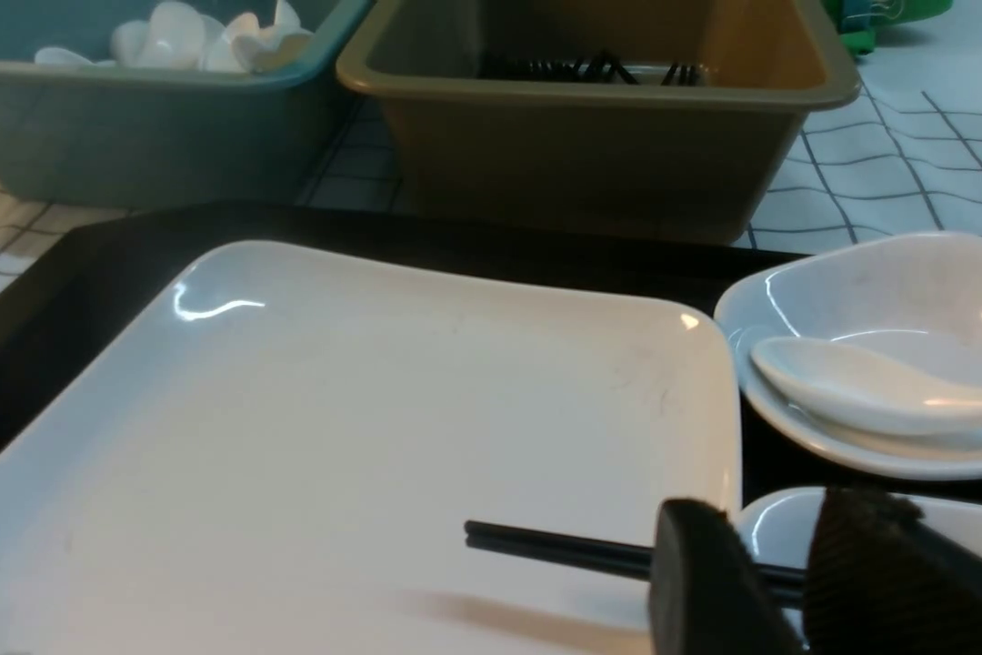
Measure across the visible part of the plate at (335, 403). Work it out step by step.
Actual size ≈ 26.9 cm
Edges: (7, 448), (738, 448)
Size in pixels = 738 - 7 = 731 px
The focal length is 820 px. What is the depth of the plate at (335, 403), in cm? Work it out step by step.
Distance = focal length · actual size / size in pixels = 820 · 26.9 / 731 = 30.2 cm
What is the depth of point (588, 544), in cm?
24.5
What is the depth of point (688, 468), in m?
0.300
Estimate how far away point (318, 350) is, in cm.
35.8
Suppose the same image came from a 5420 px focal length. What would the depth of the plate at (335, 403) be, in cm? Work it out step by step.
Distance = focal length · actual size / size in pixels = 5420 · 26.9 / 731 = 199.5 cm
